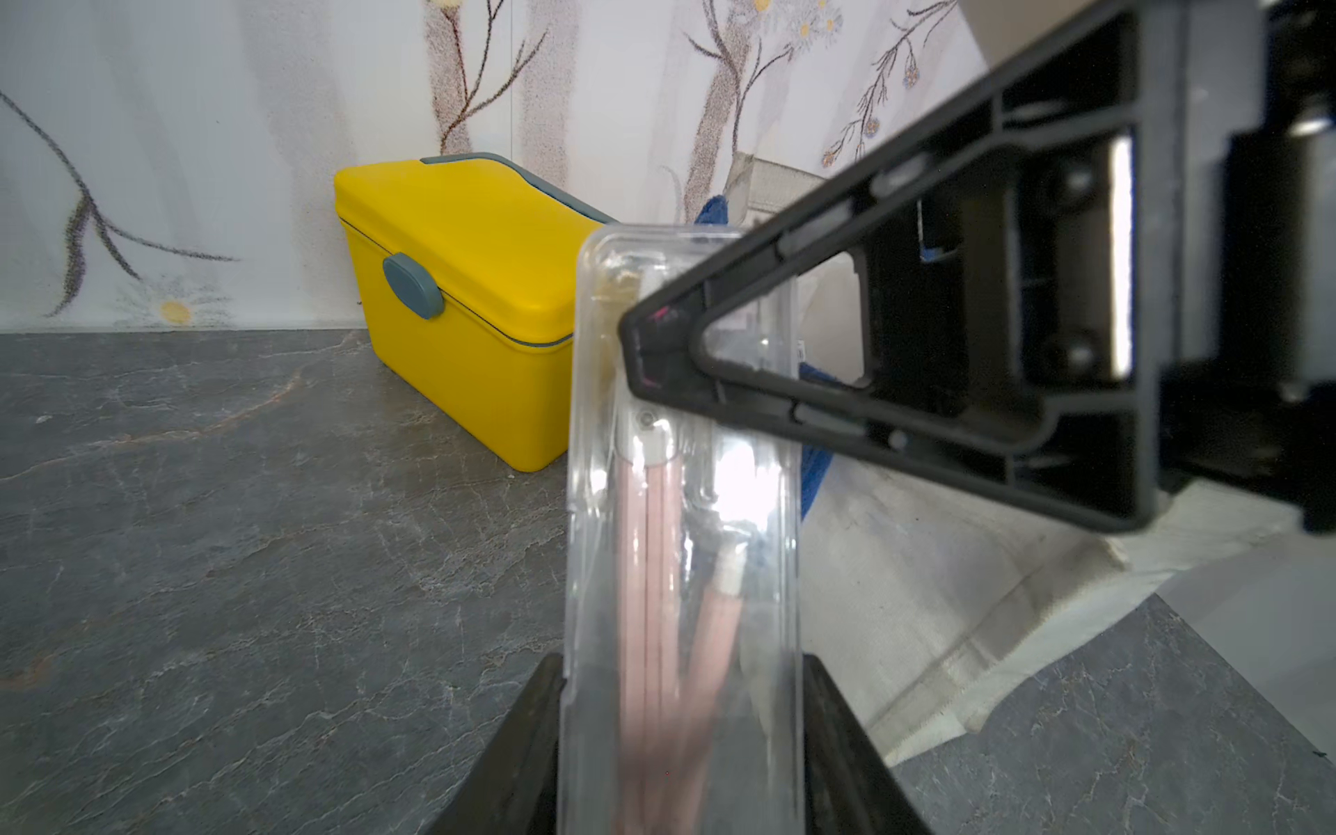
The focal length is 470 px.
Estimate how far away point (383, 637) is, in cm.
27.1
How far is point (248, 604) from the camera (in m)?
0.27
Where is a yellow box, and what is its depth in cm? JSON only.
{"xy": [461, 230], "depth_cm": 30.8}
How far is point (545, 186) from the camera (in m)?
0.39
